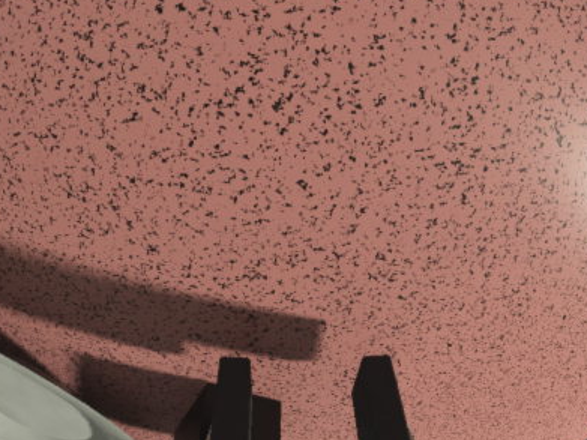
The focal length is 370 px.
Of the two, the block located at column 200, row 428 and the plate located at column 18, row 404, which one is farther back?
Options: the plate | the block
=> the plate
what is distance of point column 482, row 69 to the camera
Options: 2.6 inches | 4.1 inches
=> 2.6 inches
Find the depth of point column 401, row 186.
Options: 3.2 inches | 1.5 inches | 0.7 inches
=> 3.2 inches
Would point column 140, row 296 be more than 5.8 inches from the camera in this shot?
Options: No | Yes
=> No
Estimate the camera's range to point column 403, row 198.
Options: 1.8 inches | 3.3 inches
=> 3.3 inches
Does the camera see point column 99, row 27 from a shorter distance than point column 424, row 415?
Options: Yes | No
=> Yes
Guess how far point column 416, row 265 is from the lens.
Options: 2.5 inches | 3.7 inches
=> 3.7 inches
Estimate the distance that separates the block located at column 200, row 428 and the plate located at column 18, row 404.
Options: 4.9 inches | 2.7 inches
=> 4.9 inches
